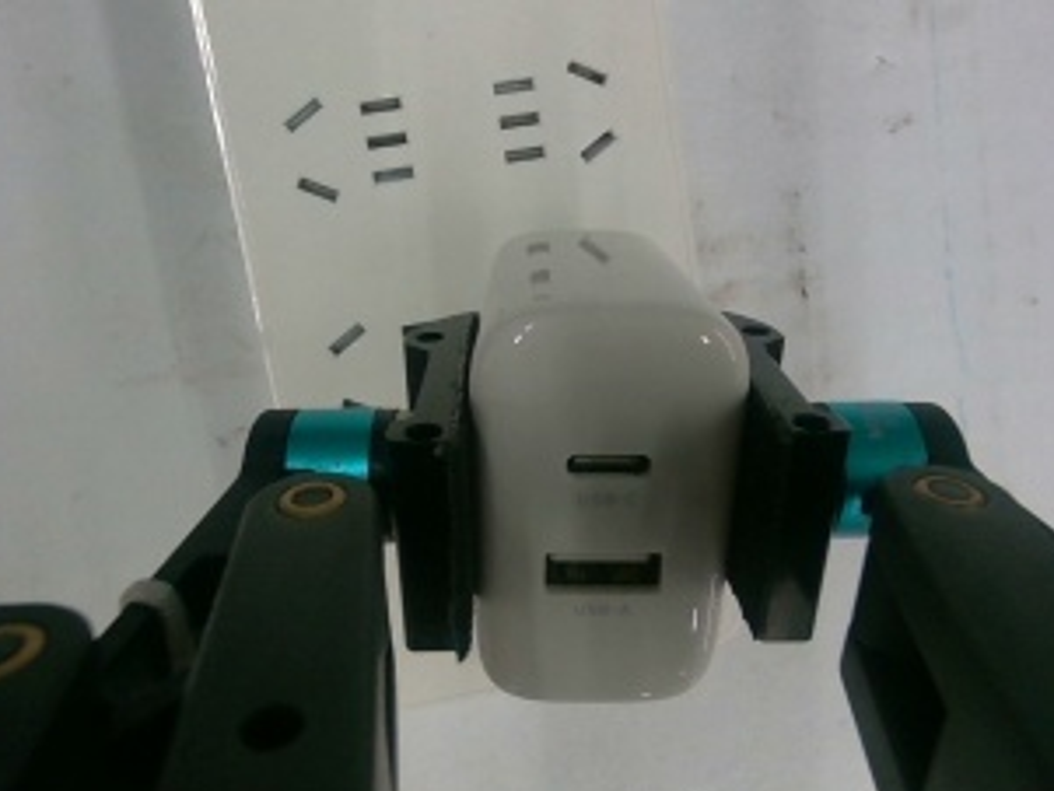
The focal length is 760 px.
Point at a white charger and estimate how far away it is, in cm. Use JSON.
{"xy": [611, 358], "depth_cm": 8.6}
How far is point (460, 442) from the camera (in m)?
0.085
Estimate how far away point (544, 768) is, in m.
0.193
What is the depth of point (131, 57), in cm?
16.3
